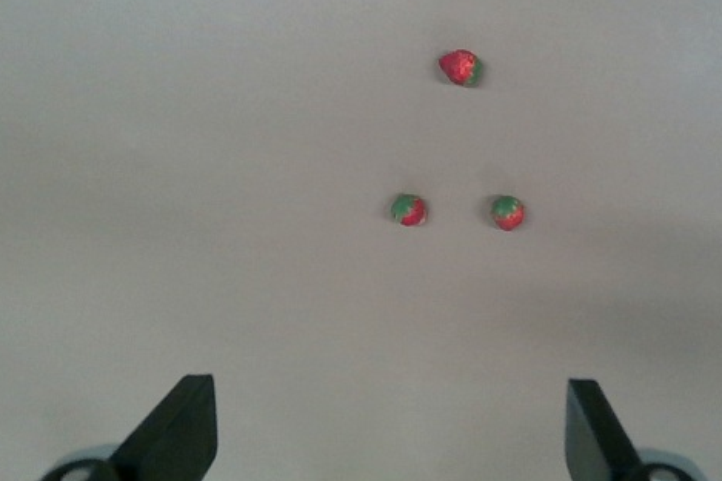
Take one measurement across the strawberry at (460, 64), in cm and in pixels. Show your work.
Physical span ~ 3.6 cm
Edges: (453, 53), (474, 85)
Span in the image = sqrt((474 - 453)**2 + (85 - 53)**2) = 38 px
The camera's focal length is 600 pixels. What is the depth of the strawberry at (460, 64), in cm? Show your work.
Distance from the camera = focal length * physical span / span in the image = 600 * 3.6 / 38 = 56.8 cm
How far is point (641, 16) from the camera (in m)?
0.55
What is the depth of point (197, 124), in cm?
59.3
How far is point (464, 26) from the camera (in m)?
0.56
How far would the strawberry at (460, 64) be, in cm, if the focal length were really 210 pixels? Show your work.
Distance from the camera = focal length * physical span / span in the image = 210 * 3.6 / 38 = 19.9 cm
